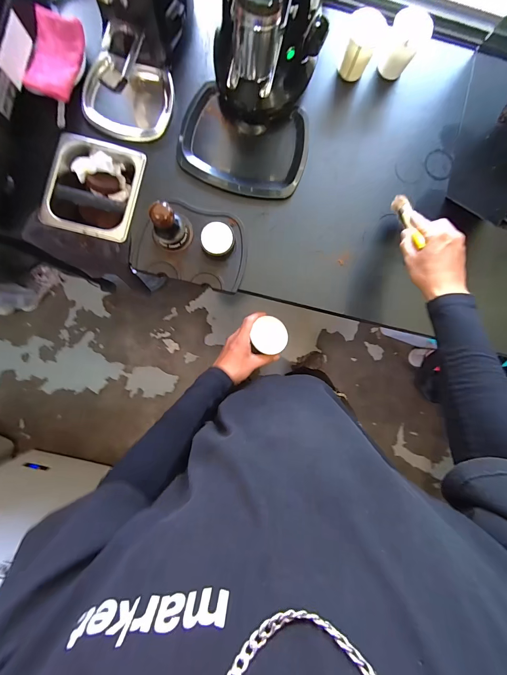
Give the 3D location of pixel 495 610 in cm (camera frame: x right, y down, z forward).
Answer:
(13.6, 15.4, 16.6)

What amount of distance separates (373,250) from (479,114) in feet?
1.129

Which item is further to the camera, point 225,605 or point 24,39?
point 24,39

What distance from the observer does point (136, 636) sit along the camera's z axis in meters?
0.166

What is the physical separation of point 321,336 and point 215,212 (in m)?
1.077

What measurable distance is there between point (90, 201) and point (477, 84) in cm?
79.9

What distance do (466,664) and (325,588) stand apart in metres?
0.068

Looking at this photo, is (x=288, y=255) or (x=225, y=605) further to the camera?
(x=288, y=255)

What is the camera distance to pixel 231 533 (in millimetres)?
217

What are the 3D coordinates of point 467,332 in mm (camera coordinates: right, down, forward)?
(280, -6, 388)

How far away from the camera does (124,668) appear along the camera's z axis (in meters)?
0.154

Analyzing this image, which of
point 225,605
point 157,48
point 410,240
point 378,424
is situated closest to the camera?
point 225,605

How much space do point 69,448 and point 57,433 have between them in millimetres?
93

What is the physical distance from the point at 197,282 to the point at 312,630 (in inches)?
19.91

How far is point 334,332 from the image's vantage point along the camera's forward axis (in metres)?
1.531

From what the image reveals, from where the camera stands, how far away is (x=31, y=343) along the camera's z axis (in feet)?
4.679

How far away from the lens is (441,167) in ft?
1.969

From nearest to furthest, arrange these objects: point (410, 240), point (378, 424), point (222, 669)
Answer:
point (222, 669) → point (410, 240) → point (378, 424)

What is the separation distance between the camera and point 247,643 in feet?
0.490

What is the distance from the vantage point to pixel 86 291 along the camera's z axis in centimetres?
145.5

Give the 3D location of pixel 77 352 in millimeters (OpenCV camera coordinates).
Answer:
(-862, 73, 1444)

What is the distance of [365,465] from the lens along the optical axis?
28.2cm

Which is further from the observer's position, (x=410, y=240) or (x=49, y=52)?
(x=49, y=52)
